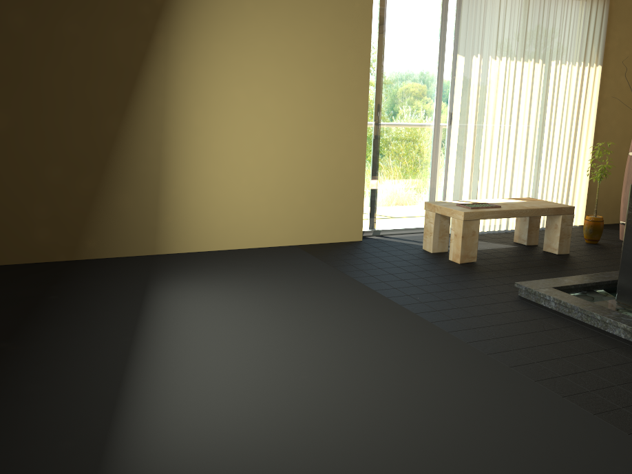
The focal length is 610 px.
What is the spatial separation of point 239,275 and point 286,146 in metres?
1.27

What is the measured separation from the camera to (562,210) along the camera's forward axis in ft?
16.2

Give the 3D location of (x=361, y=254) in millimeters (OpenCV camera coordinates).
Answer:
(361, 141, 4824)

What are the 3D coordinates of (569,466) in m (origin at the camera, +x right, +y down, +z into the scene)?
(0.83, 0.75, 2.02)

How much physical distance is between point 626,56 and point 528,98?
1.34 m

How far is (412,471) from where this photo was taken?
196 centimetres

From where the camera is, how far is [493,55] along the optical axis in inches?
215

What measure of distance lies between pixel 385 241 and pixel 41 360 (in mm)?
3262

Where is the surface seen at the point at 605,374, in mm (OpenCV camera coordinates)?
(1289, 613, 2738)

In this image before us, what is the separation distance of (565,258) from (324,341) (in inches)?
109

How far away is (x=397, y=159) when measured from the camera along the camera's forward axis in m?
5.52

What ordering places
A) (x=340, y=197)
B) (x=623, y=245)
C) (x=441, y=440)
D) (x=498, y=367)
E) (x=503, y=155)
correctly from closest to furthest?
(x=441, y=440) < (x=498, y=367) < (x=623, y=245) < (x=340, y=197) < (x=503, y=155)

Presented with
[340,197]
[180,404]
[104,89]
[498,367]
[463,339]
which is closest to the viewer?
[180,404]

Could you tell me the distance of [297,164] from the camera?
16.2 feet

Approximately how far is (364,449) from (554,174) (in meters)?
4.74

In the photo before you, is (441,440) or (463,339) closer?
(441,440)

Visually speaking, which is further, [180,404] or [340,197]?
[340,197]

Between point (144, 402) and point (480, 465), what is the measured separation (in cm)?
125

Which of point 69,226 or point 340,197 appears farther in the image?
point 340,197

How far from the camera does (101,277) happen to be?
3.98 m

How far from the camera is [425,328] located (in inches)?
128

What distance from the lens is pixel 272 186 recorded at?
16.1 ft

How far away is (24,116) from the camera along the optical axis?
4069 millimetres
